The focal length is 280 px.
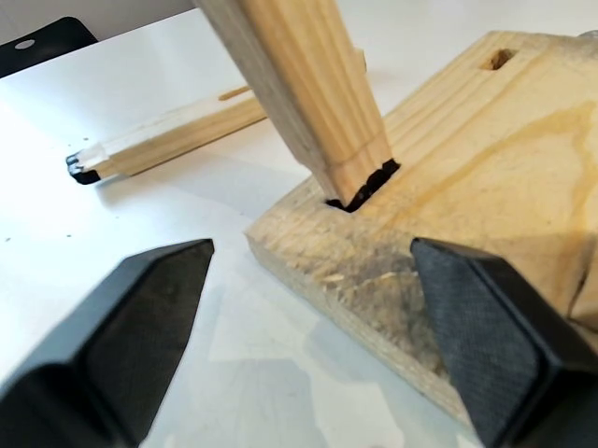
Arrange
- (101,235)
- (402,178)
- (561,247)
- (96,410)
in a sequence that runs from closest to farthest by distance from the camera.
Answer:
(96,410) → (561,247) → (402,178) → (101,235)

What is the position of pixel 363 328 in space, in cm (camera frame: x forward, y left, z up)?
(9.5, -2.0, -3.0)

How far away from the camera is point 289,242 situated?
11.6 cm

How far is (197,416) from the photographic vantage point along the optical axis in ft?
0.319

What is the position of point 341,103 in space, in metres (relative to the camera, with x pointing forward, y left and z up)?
(0.100, -0.013, 0.047)

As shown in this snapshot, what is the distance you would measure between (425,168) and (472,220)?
1.29 inches

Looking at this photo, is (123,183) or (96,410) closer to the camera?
(96,410)

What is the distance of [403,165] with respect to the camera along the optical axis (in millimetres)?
129

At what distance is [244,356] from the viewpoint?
0.109 metres

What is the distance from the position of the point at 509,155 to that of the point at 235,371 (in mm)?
142

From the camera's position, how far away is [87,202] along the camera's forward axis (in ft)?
0.627

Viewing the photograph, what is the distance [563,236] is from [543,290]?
0.080ft

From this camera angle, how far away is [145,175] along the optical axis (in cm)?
20.3

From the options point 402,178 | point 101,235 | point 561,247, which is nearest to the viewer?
point 561,247

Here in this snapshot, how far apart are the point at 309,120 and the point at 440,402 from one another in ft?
0.325

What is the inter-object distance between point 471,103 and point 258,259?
13.0 centimetres

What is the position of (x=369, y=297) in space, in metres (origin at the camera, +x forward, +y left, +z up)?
(0.095, -0.022, -0.020)

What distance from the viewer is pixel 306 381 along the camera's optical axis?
0.330ft

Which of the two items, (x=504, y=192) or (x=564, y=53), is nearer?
(x=504, y=192)

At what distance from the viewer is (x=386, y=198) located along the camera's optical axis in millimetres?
120

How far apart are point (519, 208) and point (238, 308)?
116 mm

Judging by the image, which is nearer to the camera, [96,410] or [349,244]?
[96,410]

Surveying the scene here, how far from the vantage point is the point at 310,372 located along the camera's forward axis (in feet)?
0.335
